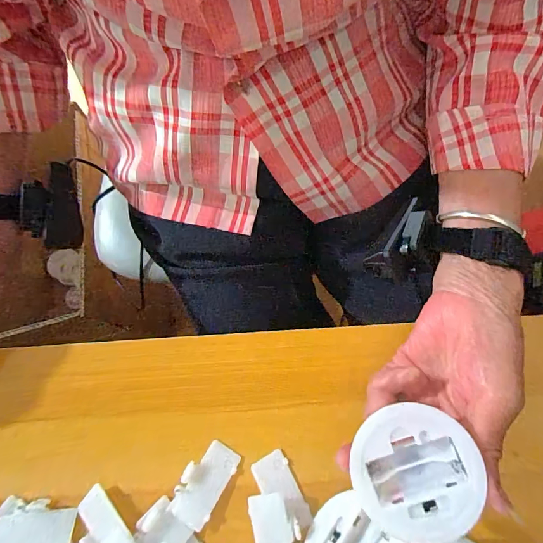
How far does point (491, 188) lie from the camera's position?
23.0cm

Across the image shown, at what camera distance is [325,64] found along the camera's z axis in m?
0.241

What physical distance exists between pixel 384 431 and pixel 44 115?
0.358m

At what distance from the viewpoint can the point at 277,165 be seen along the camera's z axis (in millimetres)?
273

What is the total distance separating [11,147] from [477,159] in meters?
0.358

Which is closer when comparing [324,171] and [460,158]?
[460,158]

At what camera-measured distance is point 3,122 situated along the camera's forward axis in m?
0.297

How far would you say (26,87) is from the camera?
301 millimetres

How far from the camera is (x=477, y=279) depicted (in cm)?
22.4

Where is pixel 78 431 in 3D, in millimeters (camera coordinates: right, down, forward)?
(-136, 113, 286)

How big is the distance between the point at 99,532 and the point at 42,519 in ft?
0.132

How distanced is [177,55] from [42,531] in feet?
1.054

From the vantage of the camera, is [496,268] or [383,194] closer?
[496,268]

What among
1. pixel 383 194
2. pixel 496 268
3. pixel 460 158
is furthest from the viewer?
pixel 383 194

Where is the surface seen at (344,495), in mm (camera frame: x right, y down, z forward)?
(49, 143, 240)

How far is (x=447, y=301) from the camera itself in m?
0.228

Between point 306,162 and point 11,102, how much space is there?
239 millimetres

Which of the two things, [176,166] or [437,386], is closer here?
[437,386]

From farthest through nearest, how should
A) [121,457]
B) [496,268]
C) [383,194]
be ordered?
[383,194]
[121,457]
[496,268]

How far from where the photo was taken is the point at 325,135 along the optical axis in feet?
0.896

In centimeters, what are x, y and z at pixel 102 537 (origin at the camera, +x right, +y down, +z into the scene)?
(-10.3, 16.4, 25.1)

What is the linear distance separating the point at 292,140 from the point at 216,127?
0.183 feet

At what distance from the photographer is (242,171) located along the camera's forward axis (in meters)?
0.276
